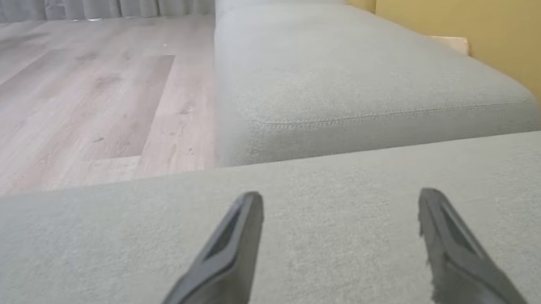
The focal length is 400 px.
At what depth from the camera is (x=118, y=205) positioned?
347 mm

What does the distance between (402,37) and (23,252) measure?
2.790ft

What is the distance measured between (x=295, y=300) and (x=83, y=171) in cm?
109.1

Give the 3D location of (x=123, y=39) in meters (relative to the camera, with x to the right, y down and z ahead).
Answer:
(-0.930, -0.725, 2.747)

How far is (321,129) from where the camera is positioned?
0.58 meters

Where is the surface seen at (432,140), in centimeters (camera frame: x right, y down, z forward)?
(25.7, -2.0, 59.9)

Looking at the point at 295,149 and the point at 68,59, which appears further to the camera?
the point at 68,59

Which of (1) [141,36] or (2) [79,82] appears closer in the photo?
(2) [79,82]

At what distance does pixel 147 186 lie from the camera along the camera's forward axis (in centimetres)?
38.0

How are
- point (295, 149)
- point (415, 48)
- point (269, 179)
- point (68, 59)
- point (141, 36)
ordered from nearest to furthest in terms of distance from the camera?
point (269, 179)
point (295, 149)
point (415, 48)
point (68, 59)
point (141, 36)

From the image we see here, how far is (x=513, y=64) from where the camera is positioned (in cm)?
76.1

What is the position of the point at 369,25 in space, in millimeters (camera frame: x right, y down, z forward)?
(266, -341, 1046)

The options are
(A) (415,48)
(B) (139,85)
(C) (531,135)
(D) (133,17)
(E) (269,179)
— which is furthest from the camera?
(D) (133,17)

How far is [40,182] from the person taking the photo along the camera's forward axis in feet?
3.75

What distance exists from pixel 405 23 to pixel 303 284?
1.25 meters

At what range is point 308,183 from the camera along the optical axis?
0.35 meters

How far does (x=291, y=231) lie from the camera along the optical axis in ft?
0.92

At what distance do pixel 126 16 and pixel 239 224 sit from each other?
3838 millimetres

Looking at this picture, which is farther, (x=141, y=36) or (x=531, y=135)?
(x=141, y=36)

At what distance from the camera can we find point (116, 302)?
0.24m

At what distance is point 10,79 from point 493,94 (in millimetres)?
2124

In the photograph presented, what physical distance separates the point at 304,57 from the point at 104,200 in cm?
51.6

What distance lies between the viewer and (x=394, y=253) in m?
0.25
